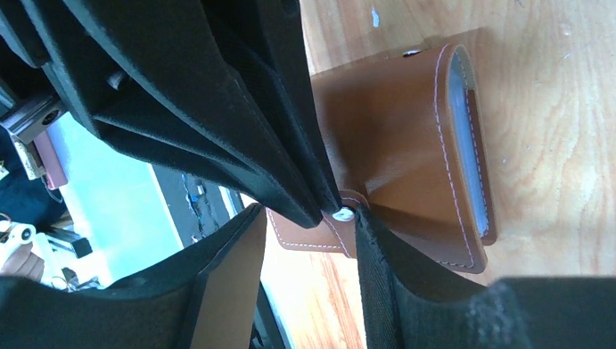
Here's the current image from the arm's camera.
Input: Given 4 inches, is the spot at pixel 145,316 nearer the camera than that?
Output: Yes
Input: Distance, the spot at pixel 439,180 to the spot at pixel 545,113?
Output: 1.5 inches
Input: Could you figure out which of the spot at pixel 33,39 and the spot at pixel 439,180 is farther away?
Output: The spot at pixel 439,180
Input: How far is the spot at pixel 33,39 from the spot at pixel 145,316?
Output: 2.3 inches
